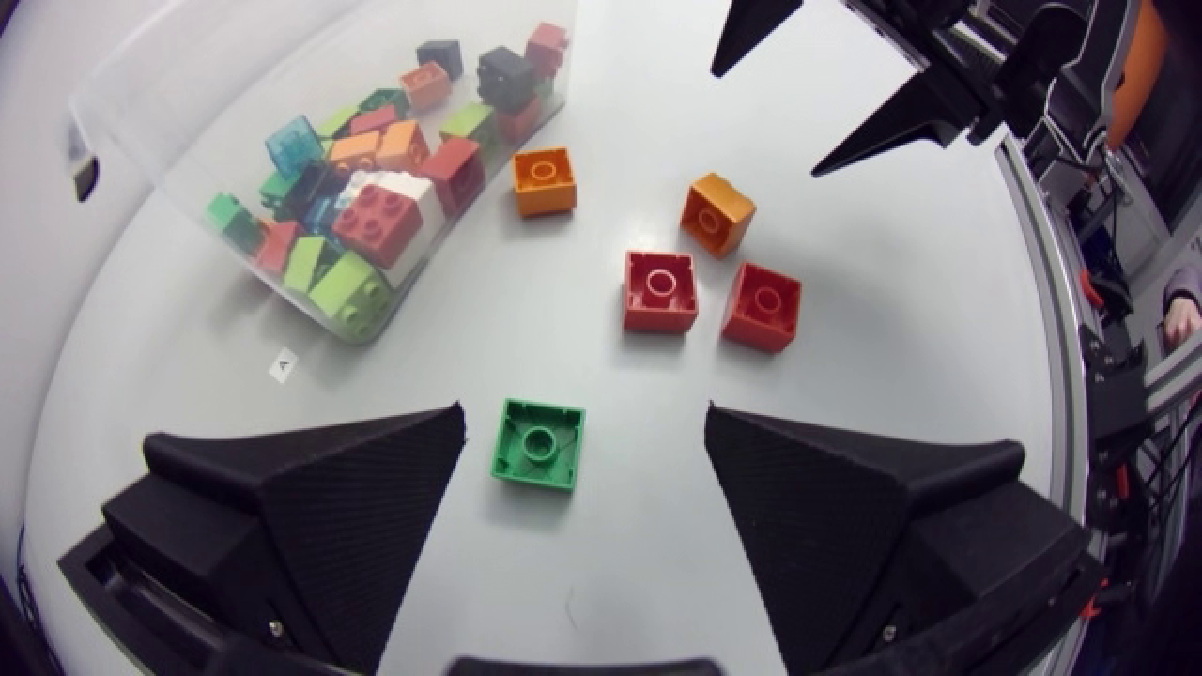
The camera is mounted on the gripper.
Swiping on a touchscreen showing this image from the green brick located at x=352, y=293 straight over to the orange brick located at x=545, y=181, would the swipe go right or left? -> right
If I'm looking into the lens and want the orange brick located at x=545, y=181 moved next to the green brick located at x=352, y=293, do I move it to my left or right? -> right
